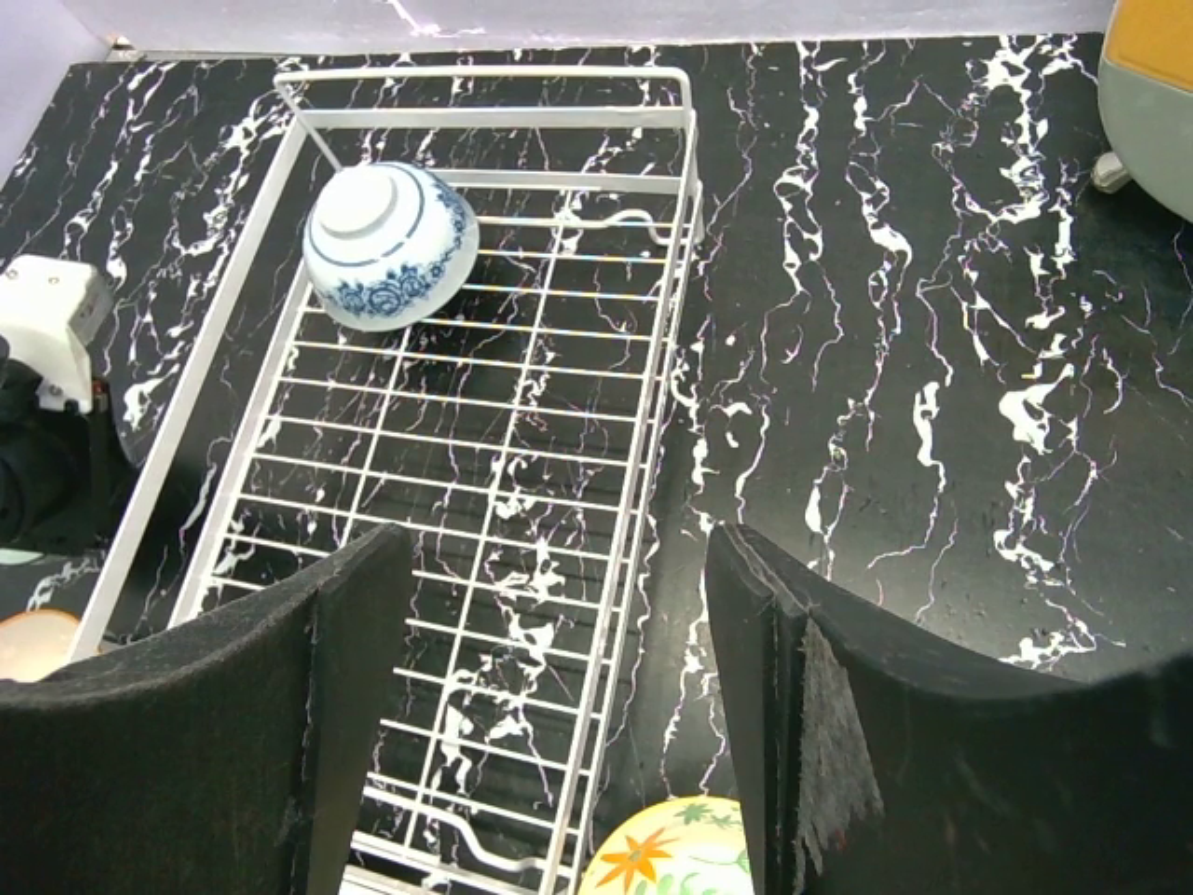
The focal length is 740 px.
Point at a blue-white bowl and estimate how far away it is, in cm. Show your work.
Location: (392, 237)
Opposite edges: (304, 247), (476, 247)
Size in pixels = 476 - 304 = 172 px
Physical size ≈ 10.4 cm
Distance = focal length · physical size / size in pixels = 740 · 10.4 / 172 = 44.7 cm
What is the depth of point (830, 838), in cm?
8.1
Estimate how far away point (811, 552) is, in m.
0.406
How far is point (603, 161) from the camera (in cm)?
53.9
